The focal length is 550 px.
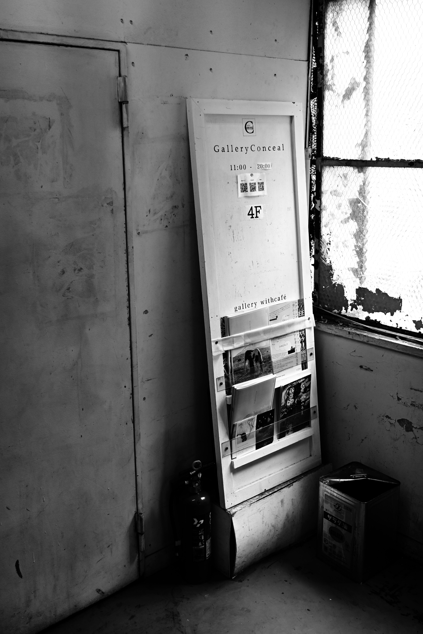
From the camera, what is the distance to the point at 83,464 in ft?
7.38

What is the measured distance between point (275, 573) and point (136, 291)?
1472 mm

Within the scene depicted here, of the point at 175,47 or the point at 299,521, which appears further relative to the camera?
the point at 299,521

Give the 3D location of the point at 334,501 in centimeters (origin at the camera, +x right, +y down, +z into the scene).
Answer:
(58, 87, 258)

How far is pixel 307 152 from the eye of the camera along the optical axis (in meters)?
2.88

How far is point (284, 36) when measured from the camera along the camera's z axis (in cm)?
261

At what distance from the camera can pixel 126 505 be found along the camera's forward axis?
2.42 metres

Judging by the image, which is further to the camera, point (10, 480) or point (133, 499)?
point (133, 499)

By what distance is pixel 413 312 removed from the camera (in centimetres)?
259

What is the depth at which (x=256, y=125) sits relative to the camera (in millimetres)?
2514

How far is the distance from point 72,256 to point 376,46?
1686 mm

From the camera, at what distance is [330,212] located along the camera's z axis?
9.50ft

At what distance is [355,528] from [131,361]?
4.15ft

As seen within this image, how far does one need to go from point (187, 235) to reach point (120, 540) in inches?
54.4

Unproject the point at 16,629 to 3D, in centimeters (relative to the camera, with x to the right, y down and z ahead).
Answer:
(-77, 123, 217)

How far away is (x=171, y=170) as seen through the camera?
7.68ft

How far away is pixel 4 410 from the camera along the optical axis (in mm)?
2016

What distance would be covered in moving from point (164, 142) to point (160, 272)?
21.4 inches

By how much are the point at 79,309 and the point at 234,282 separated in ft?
2.38

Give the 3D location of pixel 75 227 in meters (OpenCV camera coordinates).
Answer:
(-0.52, -0.34, 2.09)
